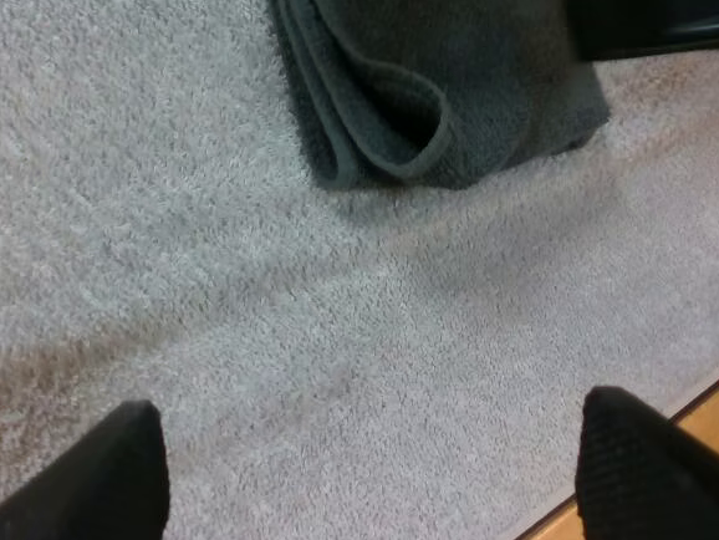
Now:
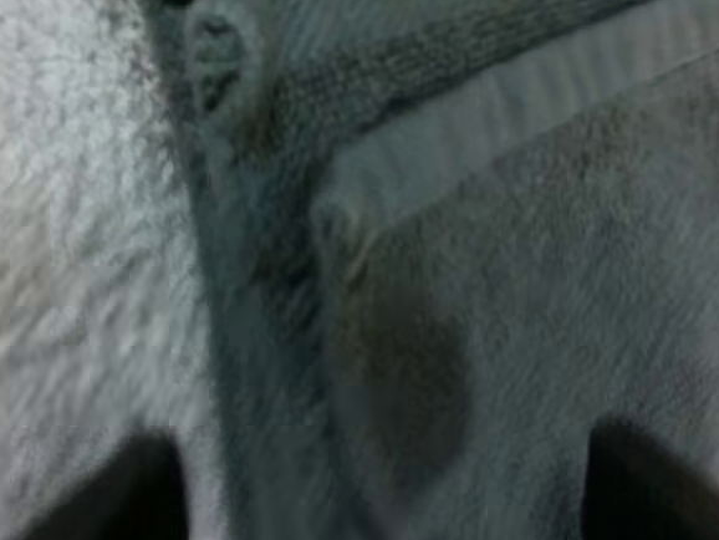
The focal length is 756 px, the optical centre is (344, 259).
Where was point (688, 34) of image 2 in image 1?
out of view
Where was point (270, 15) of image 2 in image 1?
out of view
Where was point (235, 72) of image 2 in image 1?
out of view
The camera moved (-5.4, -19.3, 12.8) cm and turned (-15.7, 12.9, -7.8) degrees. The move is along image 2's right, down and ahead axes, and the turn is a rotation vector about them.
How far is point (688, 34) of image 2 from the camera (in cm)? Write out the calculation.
Same point in image 1: out of view, so can't triangulate
Depth by eye ≈ 19.8 cm
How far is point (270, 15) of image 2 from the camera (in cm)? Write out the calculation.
Same point in image 1: out of view, so can't triangulate
Depth by eye ≈ 11.6 cm
